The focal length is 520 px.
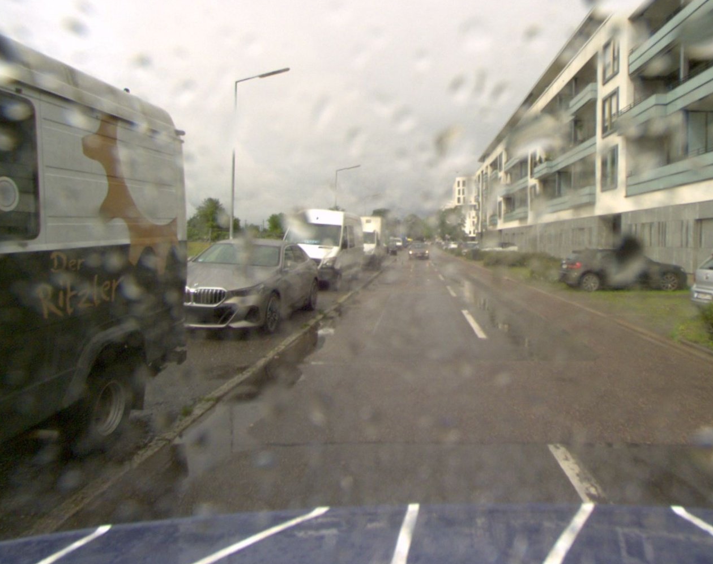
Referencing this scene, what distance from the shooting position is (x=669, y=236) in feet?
76.5

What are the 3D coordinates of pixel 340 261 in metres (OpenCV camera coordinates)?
(-0.40, -0.66, 16.07)

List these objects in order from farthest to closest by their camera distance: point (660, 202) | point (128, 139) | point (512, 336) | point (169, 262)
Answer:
point (660, 202) > point (512, 336) > point (169, 262) > point (128, 139)

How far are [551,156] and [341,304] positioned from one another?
38193 millimetres

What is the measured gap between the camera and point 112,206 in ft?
12.8

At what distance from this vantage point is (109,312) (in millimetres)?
3913

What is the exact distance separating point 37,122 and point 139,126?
124 centimetres

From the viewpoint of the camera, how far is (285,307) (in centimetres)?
925

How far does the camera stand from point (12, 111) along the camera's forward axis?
298 centimetres

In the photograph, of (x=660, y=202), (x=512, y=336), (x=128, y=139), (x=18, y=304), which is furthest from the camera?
(x=660, y=202)

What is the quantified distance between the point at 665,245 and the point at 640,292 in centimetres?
1051

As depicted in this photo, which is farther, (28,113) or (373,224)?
(373,224)

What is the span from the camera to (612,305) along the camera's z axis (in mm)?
13013

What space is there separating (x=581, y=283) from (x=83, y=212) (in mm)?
14946

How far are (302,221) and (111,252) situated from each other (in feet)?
43.5

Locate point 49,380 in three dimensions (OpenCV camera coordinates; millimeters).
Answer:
(-1801, 574, 3371)

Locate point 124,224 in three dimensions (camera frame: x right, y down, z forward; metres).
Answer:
(-1.70, -0.44, 4.07)

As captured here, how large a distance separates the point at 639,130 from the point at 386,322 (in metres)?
24.0

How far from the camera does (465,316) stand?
10861 mm

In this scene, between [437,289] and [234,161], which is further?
[234,161]

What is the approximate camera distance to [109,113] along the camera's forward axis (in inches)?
157

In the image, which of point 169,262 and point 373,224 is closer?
point 169,262

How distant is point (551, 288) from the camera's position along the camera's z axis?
58.5ft
